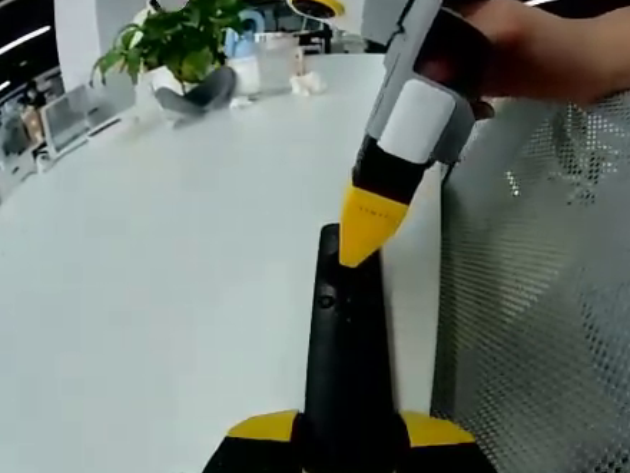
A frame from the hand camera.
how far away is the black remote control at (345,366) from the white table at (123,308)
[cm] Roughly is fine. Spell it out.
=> sixteen centimetres
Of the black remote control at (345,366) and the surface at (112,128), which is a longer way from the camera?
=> the surface at (112,128)
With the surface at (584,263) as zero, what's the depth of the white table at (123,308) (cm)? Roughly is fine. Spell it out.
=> eight centimetres
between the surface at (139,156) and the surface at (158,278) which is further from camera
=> the surface at (139,156)
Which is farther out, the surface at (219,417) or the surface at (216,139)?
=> the surface at (216,139)
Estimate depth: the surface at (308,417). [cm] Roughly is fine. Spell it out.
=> ten centimetres
